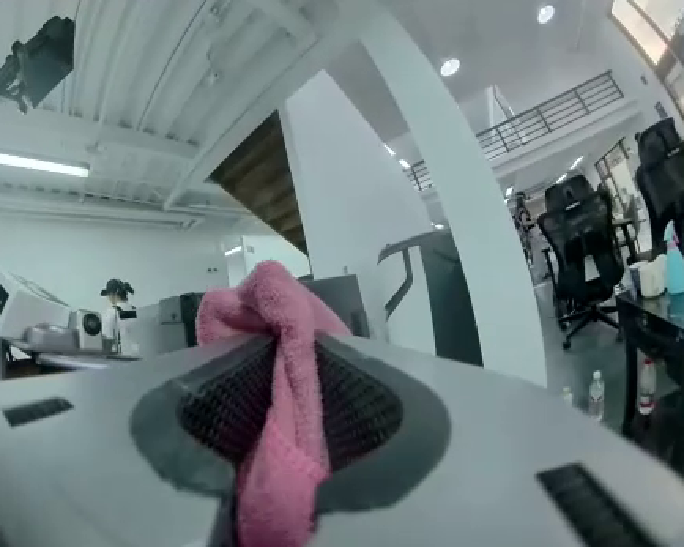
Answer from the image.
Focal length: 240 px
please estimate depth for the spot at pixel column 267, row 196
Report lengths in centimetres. 282.2 centimetres
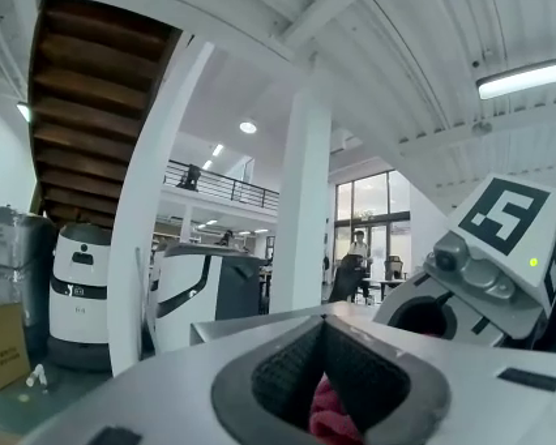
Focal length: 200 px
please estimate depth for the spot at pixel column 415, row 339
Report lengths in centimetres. 6.3 centimetres
